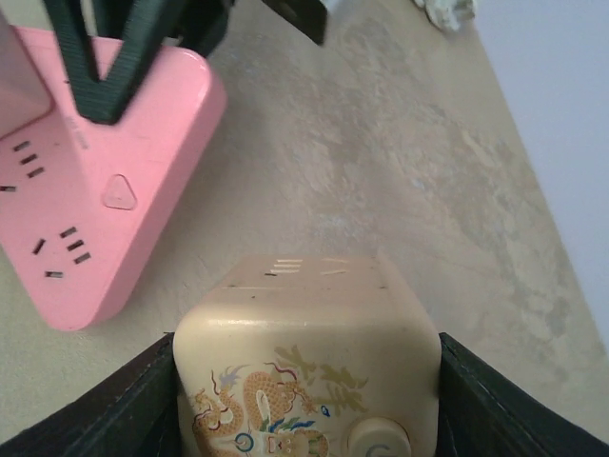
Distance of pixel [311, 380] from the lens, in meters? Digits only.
0.073
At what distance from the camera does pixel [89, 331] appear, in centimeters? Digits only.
18.8
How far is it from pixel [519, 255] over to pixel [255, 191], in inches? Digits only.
10.8
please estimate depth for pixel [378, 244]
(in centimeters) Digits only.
28.9
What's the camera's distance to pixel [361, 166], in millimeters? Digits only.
305
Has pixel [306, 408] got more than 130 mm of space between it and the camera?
no
